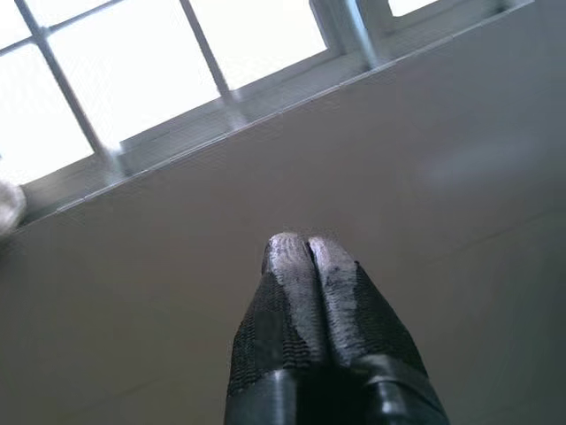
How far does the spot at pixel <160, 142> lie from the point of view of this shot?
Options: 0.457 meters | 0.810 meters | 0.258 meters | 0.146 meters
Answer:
0.457 meters
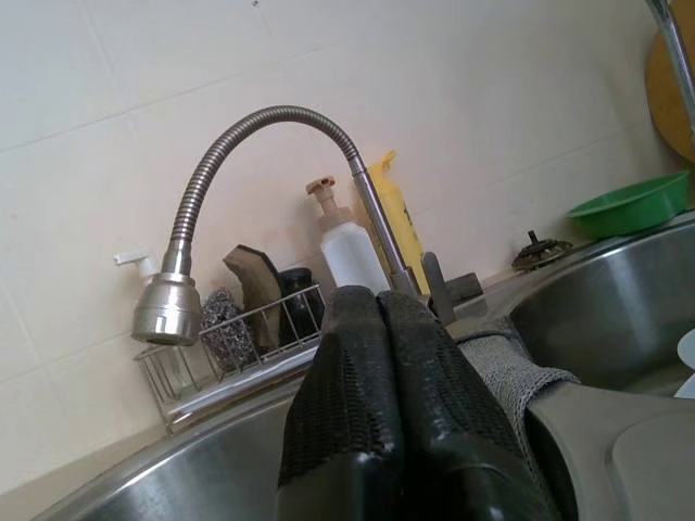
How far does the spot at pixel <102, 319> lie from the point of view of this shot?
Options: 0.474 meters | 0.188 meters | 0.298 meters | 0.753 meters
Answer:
0.474 meters
